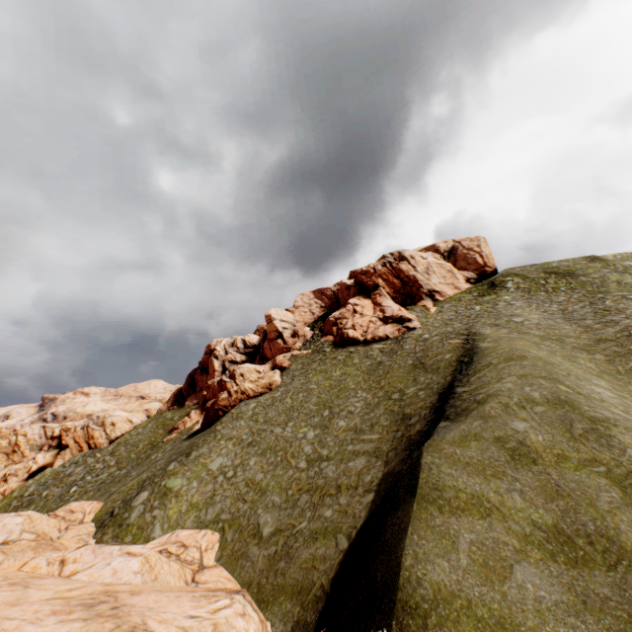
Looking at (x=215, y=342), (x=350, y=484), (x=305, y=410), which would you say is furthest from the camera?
(x=215, y=342)

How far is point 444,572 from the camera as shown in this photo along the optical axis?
9.31 metres

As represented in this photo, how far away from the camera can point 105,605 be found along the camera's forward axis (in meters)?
9.27

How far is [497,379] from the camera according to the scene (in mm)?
19359

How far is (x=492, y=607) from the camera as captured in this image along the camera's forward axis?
27.2 ft

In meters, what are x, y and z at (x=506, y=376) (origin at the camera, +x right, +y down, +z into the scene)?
(11.49, 3.67, 19.09)

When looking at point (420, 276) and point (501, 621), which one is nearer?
point (501, 621)

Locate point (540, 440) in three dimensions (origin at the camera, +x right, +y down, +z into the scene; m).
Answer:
(9.31, 5.18, 13.10)

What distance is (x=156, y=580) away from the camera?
1497 cm

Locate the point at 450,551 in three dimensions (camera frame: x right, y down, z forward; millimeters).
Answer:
(4189, 7319, 9820)

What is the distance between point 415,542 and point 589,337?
29237mm

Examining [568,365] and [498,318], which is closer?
[568,365]

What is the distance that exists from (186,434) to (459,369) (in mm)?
36893

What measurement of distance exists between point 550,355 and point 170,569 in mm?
27124

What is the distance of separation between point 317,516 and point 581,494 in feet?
44.7

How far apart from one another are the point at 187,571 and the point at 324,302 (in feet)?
158

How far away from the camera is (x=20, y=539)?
21859mm

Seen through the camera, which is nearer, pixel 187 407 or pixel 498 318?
pixel 498 318

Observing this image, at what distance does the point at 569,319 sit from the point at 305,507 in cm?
3354

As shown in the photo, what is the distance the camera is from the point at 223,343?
210ft

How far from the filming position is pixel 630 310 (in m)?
31.8

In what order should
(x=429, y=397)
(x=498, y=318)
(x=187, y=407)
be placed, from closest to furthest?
(x=429, y=397) < (x=498, y=318) < (x=187, y=407)

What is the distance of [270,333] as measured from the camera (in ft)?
184
